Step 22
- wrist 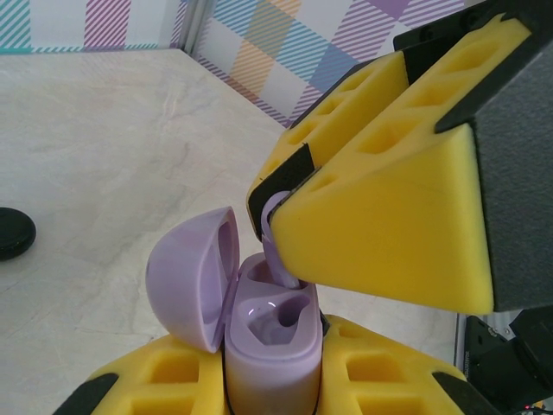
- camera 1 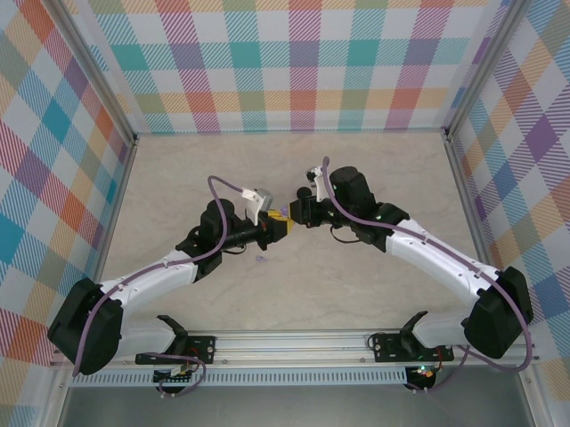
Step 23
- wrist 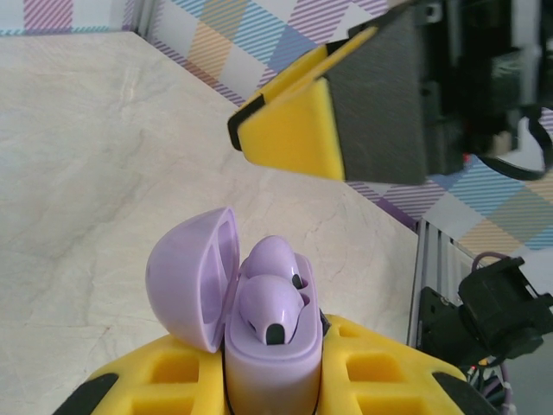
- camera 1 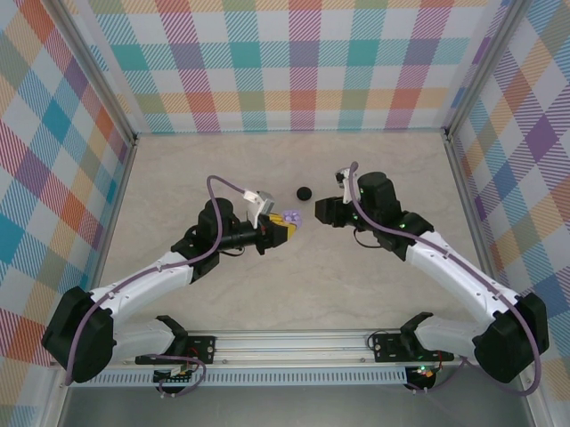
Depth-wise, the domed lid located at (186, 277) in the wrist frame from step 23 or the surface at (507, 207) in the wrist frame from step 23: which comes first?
The domed lid located at (186, 277) in the wrist frame from step 23.
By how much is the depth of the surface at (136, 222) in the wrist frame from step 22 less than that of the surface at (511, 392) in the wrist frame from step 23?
8.1 centimetres.
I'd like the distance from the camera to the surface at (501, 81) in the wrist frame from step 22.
About 5.0 centimetres.
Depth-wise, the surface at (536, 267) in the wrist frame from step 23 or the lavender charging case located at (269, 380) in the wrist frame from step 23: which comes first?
The lavender charging case located at (269, 380) in the wrist frame from step 23.
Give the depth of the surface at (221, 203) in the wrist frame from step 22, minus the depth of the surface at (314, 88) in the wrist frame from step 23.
32.6 centimetres.
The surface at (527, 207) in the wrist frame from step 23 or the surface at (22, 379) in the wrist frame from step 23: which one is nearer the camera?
The surface at (22, 379) in the wrist frame from step 23.
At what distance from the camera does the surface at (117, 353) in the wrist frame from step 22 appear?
About 26.2 centimetres.
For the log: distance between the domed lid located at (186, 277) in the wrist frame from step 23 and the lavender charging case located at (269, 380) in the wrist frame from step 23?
About 2.4 centimetres.
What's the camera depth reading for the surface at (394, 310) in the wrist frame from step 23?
About 46.1 centimetres.
